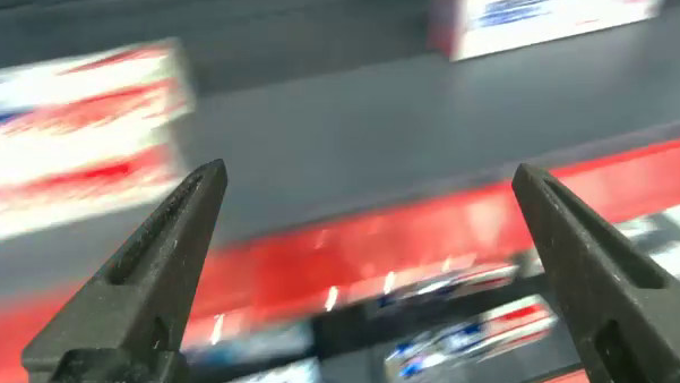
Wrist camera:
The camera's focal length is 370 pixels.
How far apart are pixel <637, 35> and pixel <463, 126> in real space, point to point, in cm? 22.4
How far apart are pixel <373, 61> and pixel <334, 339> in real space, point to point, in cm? 40.2
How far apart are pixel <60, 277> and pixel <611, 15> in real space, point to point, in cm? 44.3
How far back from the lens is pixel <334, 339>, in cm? 54.0
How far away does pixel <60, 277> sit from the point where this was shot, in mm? 162
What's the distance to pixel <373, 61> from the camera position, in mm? 304
